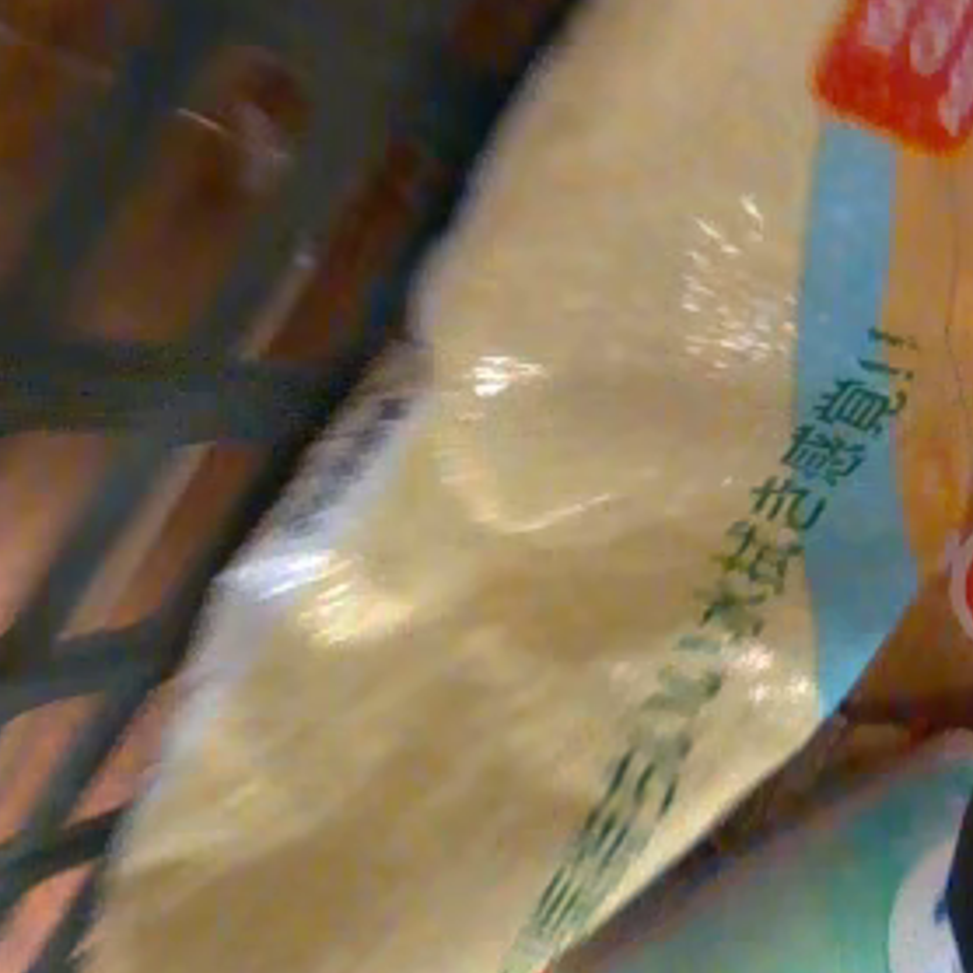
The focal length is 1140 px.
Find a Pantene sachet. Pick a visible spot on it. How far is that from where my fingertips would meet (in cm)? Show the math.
Where the fingertips would meet: at (434, 857), depth ≈ 9.5 cm
Pantene sachet: at (586, 568), depth ≈ 12.2 cm
Ahead = object depth - fingertip depth = 12.2 - 9.5 = 2.7 cm
Right of the fingertips ≈ 1.6 cm
Down from the fingertips ≈ -2.1 cm
Total distance = sqrt(ahead^2 + right^2 + down^2) = sqrt(2.7^2 + 1.6^2 + (-2.1)^2) = 3.8 cm
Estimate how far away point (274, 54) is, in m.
0.088
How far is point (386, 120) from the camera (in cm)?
10.3
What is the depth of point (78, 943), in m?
0.172
